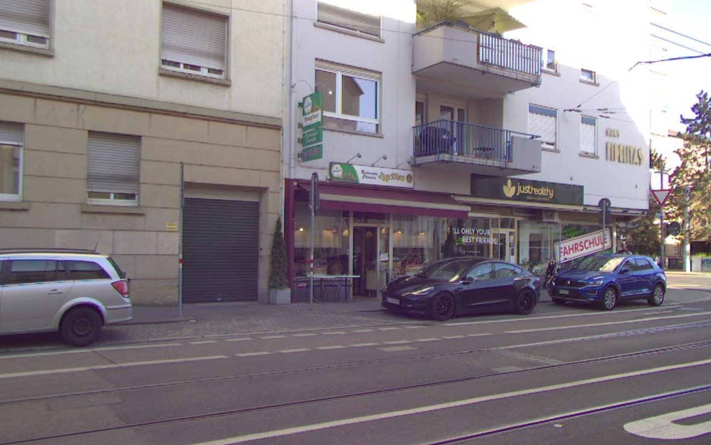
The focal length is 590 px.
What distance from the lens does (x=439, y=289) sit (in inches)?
550

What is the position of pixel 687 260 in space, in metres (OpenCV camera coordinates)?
(31.51, 3.48, 57.70)

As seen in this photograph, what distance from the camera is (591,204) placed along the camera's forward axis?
78.1ft

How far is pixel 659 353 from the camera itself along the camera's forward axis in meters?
8.68

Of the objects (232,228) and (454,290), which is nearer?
(454,290)

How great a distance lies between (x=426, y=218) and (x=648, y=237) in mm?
53038

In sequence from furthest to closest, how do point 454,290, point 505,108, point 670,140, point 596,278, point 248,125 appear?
point 670,140 > point 505,108 > point 596,278 > point 248,125 > point 454,290

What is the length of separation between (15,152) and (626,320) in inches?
535

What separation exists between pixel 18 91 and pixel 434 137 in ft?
35.6

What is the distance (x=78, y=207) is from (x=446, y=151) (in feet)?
32.7

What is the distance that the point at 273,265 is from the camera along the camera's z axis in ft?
51.1

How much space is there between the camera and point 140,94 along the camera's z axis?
13853 millimetres

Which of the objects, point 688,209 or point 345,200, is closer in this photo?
point 345,200

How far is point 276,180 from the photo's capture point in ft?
52.2

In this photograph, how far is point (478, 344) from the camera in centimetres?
920

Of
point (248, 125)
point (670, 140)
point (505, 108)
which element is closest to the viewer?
point (248, 125)

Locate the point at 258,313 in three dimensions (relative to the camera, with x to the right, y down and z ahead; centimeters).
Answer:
(-214, 191, 1296)

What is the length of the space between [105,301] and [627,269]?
581 inches

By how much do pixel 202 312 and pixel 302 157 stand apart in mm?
5492

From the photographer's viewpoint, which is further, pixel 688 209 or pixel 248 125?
pixel 688 209

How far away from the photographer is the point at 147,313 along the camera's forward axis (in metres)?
12.1

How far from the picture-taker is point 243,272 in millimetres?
15729

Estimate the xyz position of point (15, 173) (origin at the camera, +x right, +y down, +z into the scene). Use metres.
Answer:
(-7.36, -1.01, 12.60)
